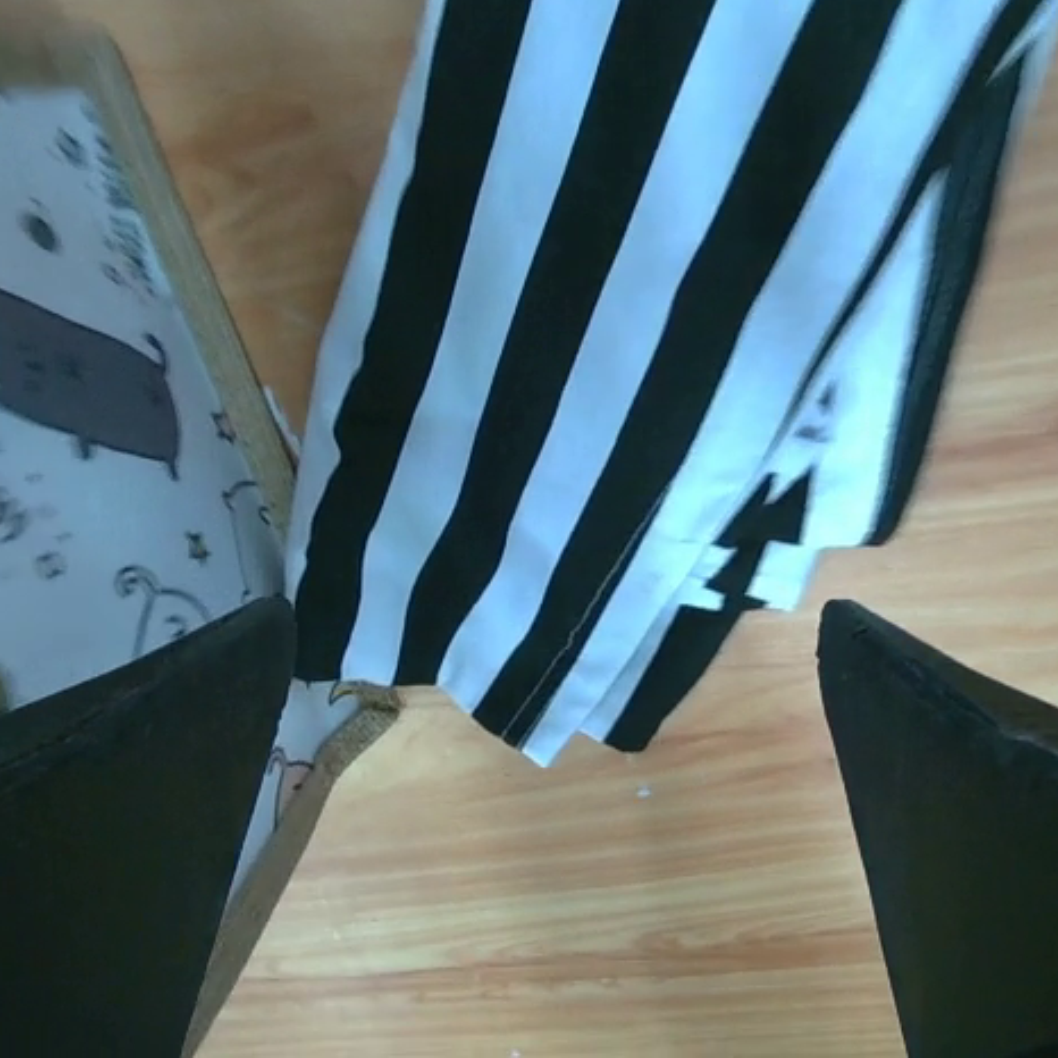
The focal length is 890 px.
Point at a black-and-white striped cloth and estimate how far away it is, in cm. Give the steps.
Location: (666, 264)
Edges: (364, 221), (933, 410)
Size in pixels = √((933 − 364)² + (410 − 221)²) = 600 px
Physical size ≈ 16.0 cm
Depth = focal length × physical size ÷ size in pixels = 890 × 16.0 ÷ 600 = 23.7 cm
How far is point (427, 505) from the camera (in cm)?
25.2
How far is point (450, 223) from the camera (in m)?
0.23
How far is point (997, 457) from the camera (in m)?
0.25
